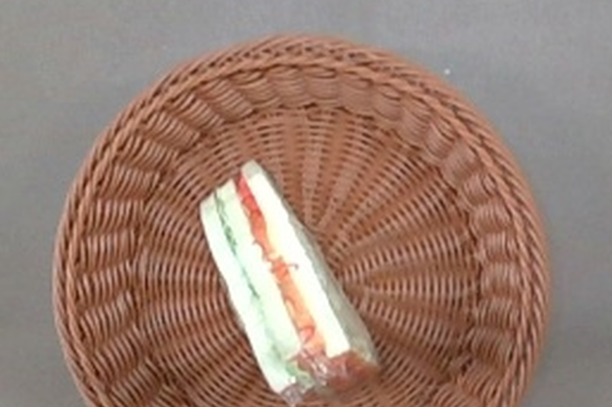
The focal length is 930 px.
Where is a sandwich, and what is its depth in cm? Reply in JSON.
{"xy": [308, 339], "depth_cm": 48.5}
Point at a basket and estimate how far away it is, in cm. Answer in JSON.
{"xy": [403, 184], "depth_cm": 57.2}
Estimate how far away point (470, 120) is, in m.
0.521
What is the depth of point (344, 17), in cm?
57.1
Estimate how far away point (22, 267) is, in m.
0.604
